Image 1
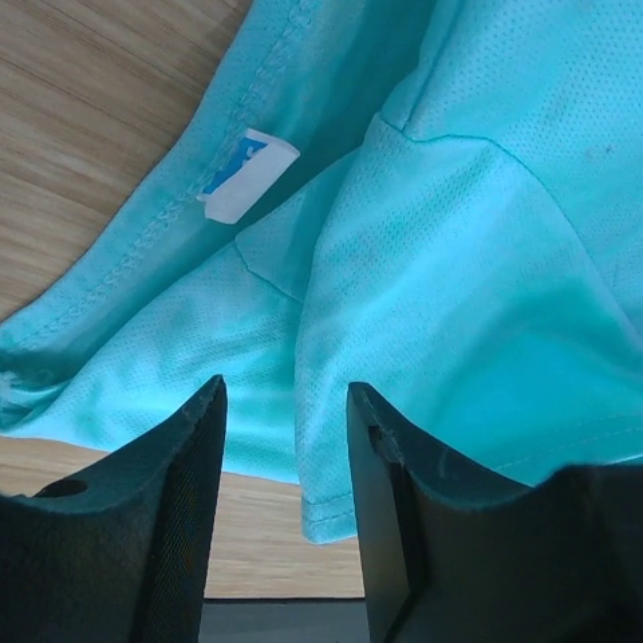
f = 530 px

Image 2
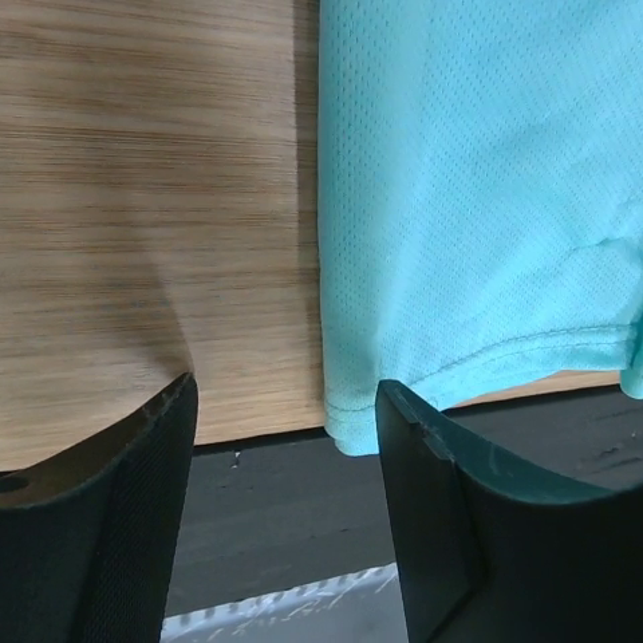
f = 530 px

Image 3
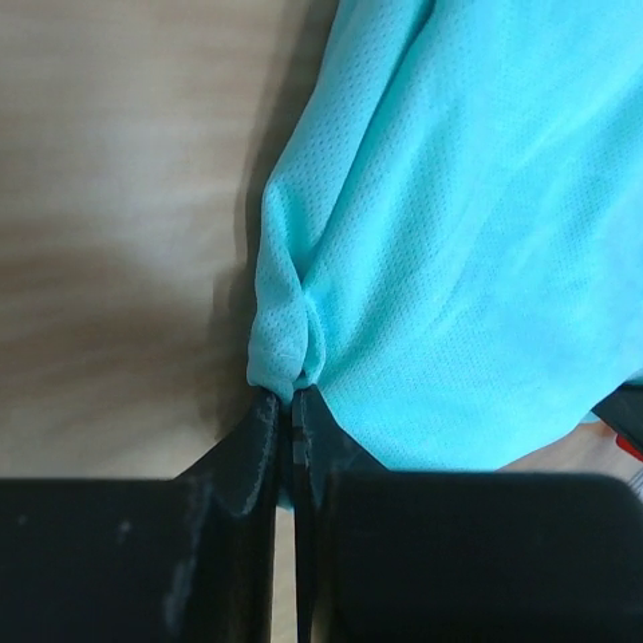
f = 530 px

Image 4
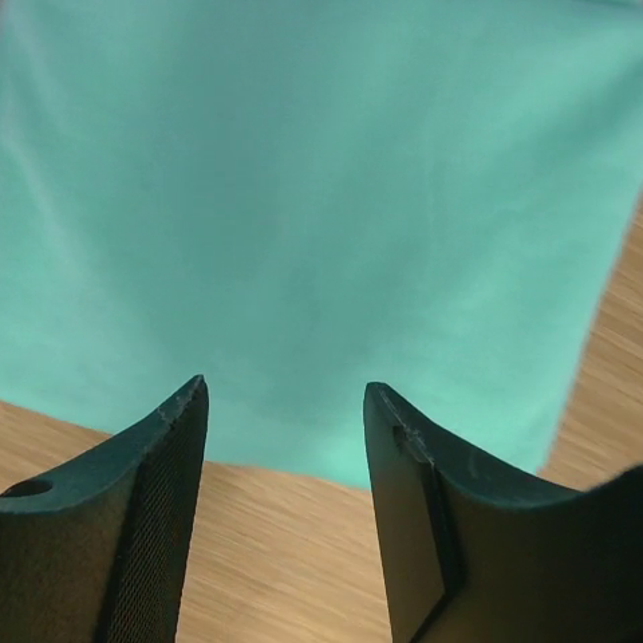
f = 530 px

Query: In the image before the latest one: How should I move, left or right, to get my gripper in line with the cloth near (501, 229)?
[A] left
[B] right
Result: [B] right
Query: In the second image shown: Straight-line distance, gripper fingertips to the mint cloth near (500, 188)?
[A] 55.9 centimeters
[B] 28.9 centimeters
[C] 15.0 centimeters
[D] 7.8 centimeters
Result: [D] 7.8 centimeters
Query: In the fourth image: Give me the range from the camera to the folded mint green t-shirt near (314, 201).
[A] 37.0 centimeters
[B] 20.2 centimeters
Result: [B] 20.2 centimeters
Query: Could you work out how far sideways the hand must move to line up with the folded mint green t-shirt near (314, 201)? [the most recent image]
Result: 0.9 centimeters right
